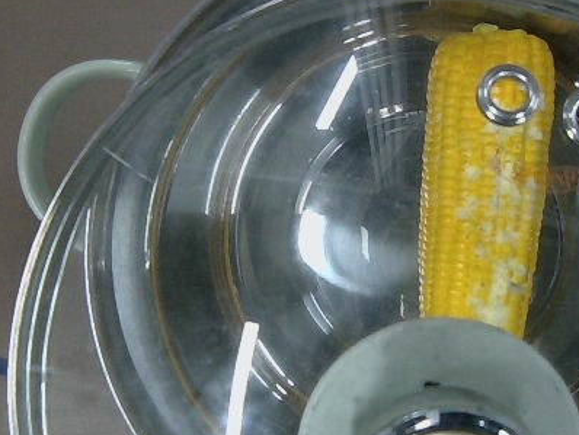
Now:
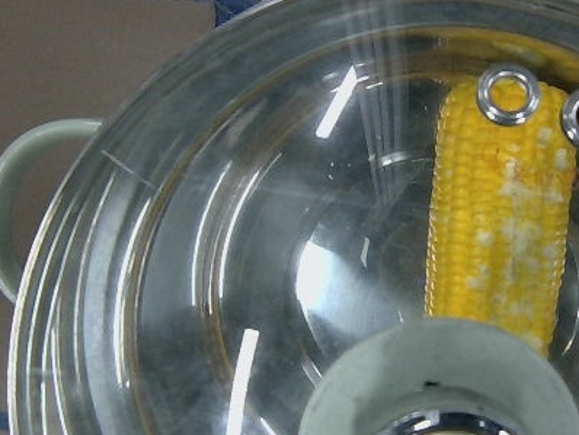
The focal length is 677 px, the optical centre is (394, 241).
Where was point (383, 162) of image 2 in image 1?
[381, 114]
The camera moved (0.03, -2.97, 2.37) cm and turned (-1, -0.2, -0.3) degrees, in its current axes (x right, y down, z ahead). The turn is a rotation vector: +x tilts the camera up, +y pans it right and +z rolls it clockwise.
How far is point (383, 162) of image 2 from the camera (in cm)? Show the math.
Match in image 1: (381, 114)
Lens distortion: small
Without the rotation = (381, 114) rotated by (1, 0.2, 0.3) degrees = (384, 102)
Parallax in y = 102 - 162 = -60 px
Pixels from centre = 102 - 241 = -139 px
Depth = (focal length * move down - pixels from centre * move ahead) / parallax = (677 * (-2.97) - (-139) * 2.37) / (-60) = (-2010.69 - (-329.43)) / (-60) = -1681.26 / (-60) = 28.0 cm
